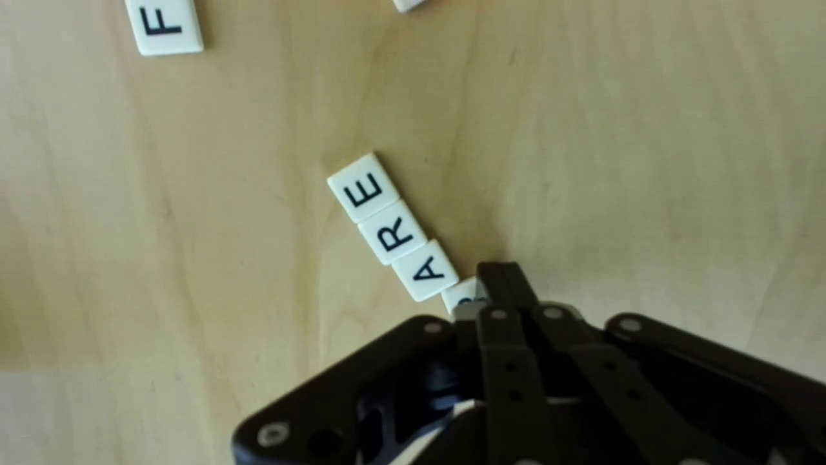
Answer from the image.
<question>I need the width of the tile at [391, 231]. Use centimetres. No need to be exact. Just the number.</question>
<answer>2</answer>
<question>Tell me the distance from the camera to the tile at [391, 231]. Use centimetres. No need to be exact. Just the number.</question>
<answer>16</answer>
<question>How wide do my fingers need to spread to hold the block at [362, 188]? Use centimetres. No need to be exact. Just the number.</question>
<answer>2</answer>
<question>distance from camera to the block at [362, 188]? Use centimetres. No need to be exact. Just the number.</question>
<answer>16</answer>
